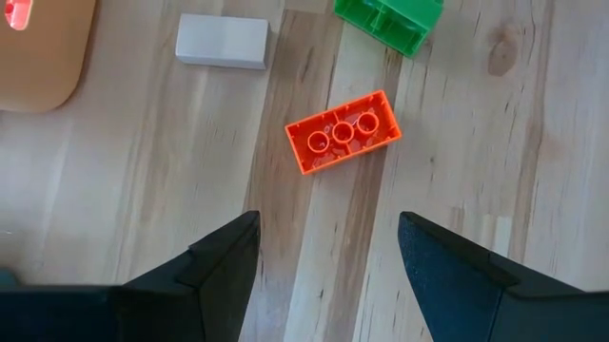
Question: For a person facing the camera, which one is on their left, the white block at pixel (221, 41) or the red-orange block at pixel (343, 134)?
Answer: the red-orange block

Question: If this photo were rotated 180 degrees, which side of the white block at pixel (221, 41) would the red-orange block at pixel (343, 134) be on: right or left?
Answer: left

